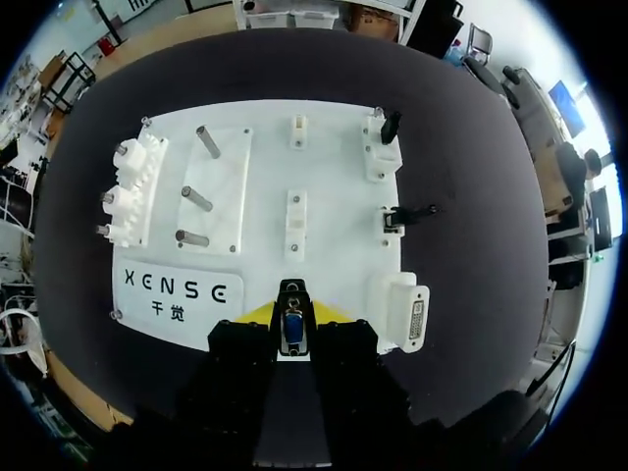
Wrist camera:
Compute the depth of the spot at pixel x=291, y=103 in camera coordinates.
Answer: 19.2 cm
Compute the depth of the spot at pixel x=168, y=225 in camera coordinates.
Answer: 16.5 cm
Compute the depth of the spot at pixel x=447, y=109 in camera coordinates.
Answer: 21.7 cm
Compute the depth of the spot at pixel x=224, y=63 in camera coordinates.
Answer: 21.2 cm
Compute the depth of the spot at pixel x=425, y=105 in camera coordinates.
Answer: 21.4 cm
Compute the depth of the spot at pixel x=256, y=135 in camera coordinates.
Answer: 18.4 cm
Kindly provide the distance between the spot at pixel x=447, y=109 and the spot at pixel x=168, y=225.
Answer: 39.2 cm
